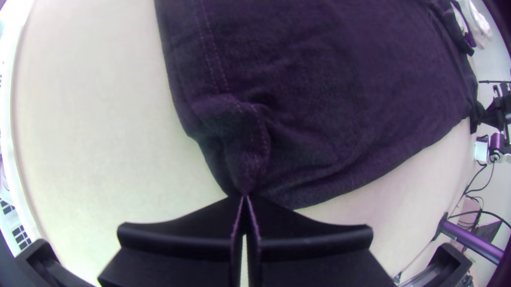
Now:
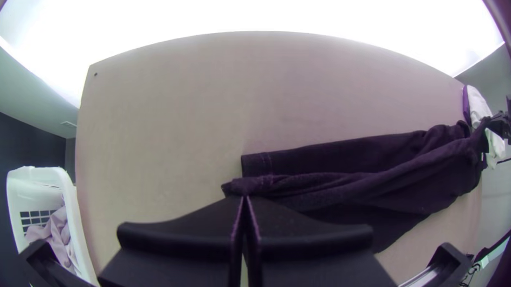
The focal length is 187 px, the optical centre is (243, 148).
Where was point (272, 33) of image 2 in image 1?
out of view
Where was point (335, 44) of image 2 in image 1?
out of view
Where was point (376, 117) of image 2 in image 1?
out of view
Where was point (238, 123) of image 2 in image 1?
out of view
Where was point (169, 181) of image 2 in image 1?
out of view
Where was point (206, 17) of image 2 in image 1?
out of view
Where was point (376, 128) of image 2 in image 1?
out of view
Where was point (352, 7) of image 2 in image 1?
out of view
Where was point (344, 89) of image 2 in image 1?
out of view
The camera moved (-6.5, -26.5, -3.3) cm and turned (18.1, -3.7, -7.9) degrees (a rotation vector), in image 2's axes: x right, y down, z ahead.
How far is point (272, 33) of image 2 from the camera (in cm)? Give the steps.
In image 1: out of view, so can't triangulate
Depth ≈ 22.5 cm
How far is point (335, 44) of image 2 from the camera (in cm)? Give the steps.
In image 1: out of view, so can't triangulate
Depth ≈ 23.1 cm
